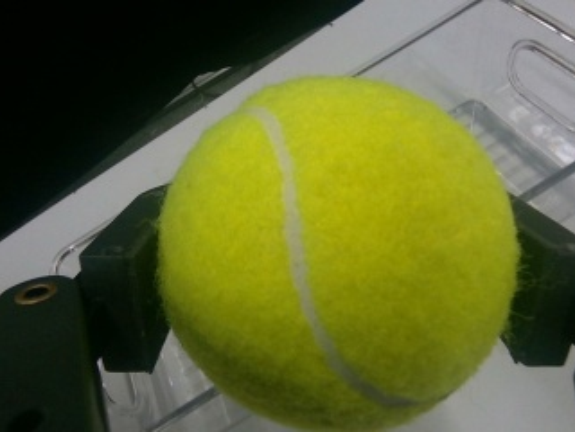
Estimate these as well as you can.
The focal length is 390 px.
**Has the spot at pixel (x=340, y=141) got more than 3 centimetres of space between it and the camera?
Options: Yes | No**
Yes

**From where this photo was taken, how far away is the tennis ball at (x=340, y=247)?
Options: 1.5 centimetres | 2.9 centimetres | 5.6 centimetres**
5.6 centimetres

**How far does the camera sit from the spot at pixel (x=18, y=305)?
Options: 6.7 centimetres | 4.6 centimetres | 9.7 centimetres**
6.7 centimetres

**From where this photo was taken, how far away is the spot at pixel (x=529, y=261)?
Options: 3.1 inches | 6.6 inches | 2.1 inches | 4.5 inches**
3.1 inches

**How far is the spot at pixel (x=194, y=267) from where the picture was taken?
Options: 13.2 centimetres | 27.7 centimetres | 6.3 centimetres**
6.3 centimetres

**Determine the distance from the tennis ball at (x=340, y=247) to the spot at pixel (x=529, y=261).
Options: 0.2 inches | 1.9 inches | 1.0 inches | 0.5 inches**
1.9 inches

